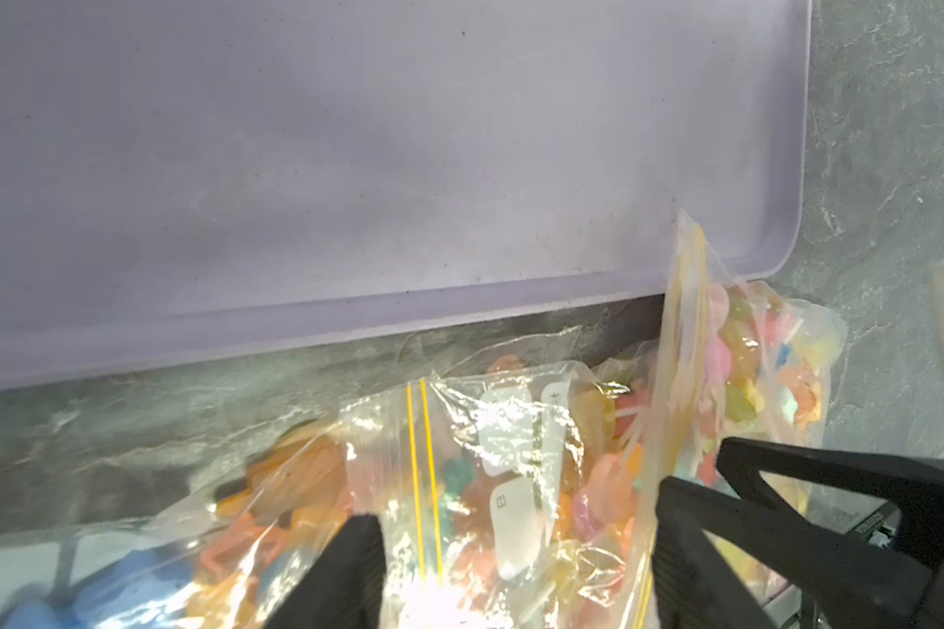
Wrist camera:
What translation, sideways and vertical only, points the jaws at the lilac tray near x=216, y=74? 7.6 centimetres left and 6.5 centimetres up.
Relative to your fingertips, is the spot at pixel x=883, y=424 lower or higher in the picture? The spot at pixel x=883, y=424 is higher in the picture.
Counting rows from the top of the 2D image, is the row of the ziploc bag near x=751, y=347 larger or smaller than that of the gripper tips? The row number is smaller for the ziploc bag near x=751, y=347.
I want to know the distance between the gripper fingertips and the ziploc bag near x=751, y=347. Close to 20.5 centimetres.
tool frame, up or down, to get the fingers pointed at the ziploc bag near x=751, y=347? The gripper should go down.
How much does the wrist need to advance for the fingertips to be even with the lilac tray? Estimated 7.9 centimetres.
